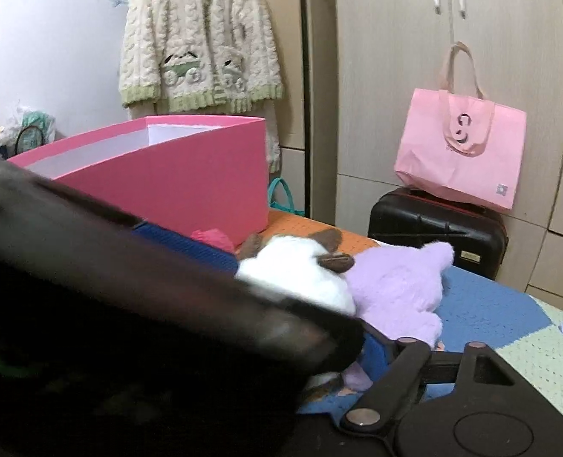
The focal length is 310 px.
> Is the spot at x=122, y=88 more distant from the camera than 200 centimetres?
No
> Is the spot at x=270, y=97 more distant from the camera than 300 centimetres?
No
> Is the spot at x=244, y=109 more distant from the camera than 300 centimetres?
No
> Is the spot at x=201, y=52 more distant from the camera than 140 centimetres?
No
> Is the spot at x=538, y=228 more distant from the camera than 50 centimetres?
Yes
